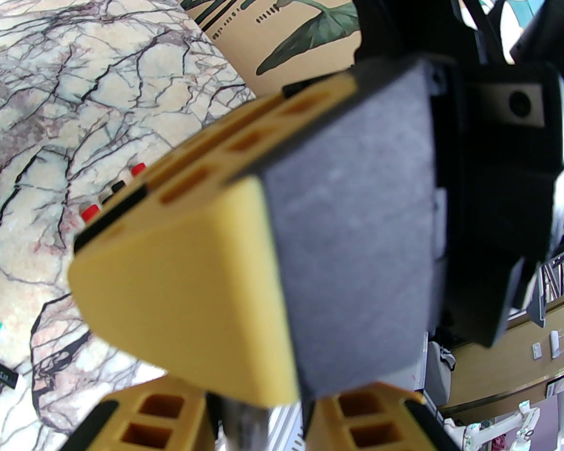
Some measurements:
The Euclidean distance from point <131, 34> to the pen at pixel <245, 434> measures 49 centimeters.
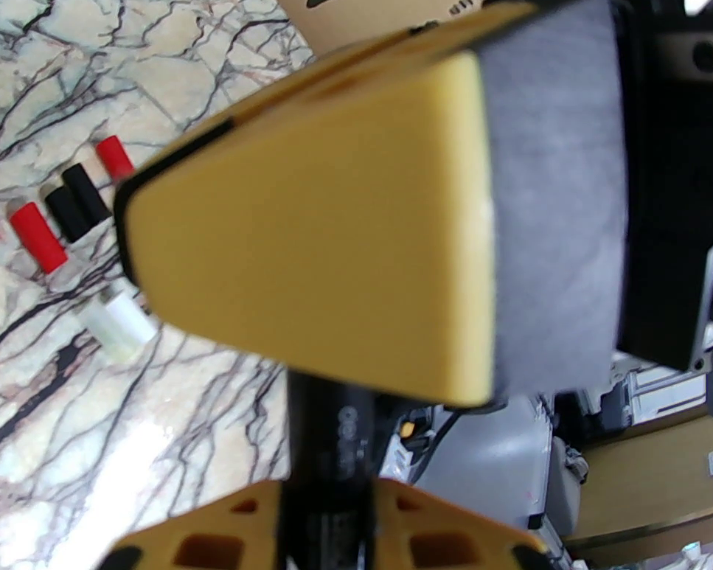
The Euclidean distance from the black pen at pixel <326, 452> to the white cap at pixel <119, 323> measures 21 centimeters.
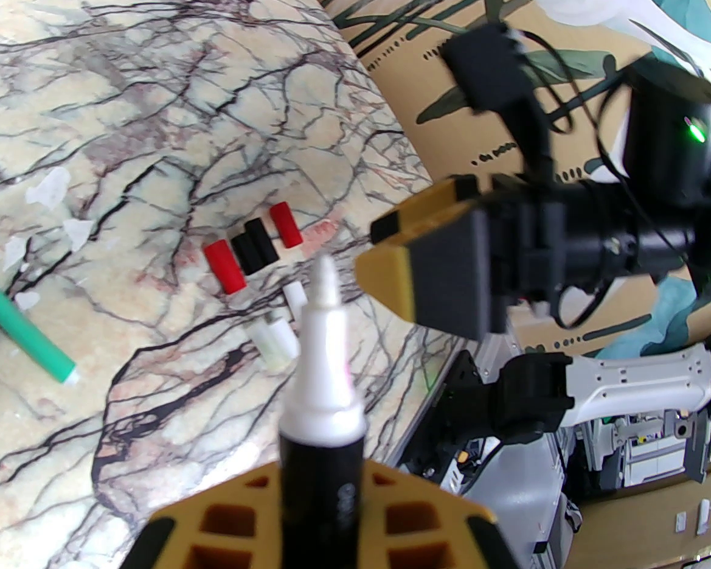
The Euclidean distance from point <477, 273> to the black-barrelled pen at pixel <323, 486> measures 13 centimeters.
